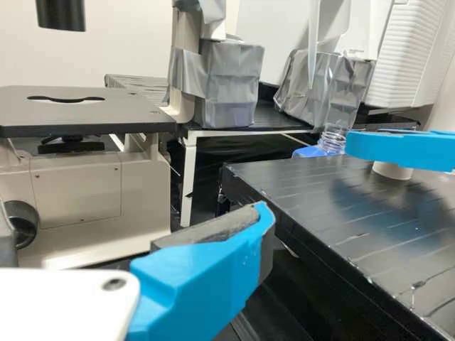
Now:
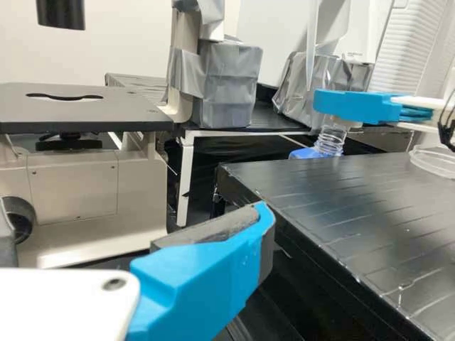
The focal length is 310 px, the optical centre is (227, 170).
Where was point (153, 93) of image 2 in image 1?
[154, 93]
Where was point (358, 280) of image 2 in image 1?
[370, 281]
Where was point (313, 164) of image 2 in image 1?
[316, 163]
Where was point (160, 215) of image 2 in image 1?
[163, 216]
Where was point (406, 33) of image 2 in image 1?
[407, 28]
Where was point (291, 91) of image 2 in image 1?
[292, 90]
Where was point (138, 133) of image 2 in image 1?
[141, 134]
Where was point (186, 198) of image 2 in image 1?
[190, 199]
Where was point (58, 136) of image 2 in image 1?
[60, 138]
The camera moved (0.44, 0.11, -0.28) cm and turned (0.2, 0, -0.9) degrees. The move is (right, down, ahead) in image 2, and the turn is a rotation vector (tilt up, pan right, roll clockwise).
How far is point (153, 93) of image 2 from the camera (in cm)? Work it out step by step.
Match in image 1: (154, 93)
Lens distortion: small
Without the rotation = (154, 93) rotated by (-0.2, 0, 0.9) degrees = (155, 93)
Shift in x = 155 - 153 = 2 px, too small to triangulate
Depth by eye ~ 63.9 cm
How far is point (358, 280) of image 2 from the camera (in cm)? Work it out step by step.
Match in image 1: (370, 281)
Lens distortion: small
Without the rotation = (370, 281) rotated by (-0.2, 0, 0.9) degrees = (368, 284)
Shift in x = 368 - 358 = 10 px
Pixels from centre = 368 - 227 = 141 px
Depth = (focal length * move right - pixels from centre * move ahead) / shift = (310 * 0.44 - 141 * (-0.28)) / 10 = (136.4 - (-39.48)) / 10 = 175.88 / 10 = 17.6 cm
